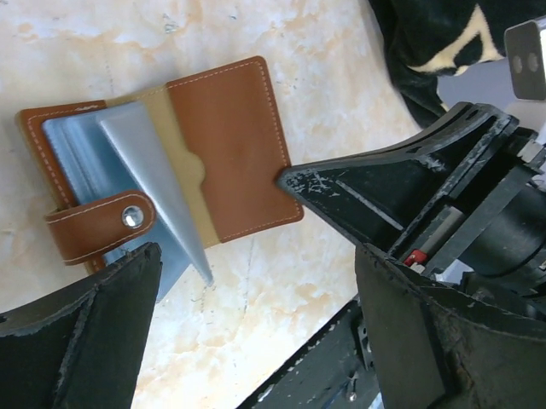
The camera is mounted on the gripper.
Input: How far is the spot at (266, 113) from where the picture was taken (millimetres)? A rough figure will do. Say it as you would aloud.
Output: two hundred seventeen millimetres
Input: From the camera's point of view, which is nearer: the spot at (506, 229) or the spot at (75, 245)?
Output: the spot at (75, 245)
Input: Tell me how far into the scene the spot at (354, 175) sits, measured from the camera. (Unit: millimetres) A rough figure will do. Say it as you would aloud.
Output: two hundred nineteen millimetres
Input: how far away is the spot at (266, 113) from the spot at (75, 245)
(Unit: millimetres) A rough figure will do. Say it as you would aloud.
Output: one hundred twenty-six millimetres
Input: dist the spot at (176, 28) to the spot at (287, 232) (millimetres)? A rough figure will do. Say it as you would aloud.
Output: one hundred seventy-two millimetres
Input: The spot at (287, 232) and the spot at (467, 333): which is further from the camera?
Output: the spot at (287, 232)
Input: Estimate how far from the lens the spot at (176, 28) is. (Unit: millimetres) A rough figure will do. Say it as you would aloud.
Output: two hundred thirty-two millimetres
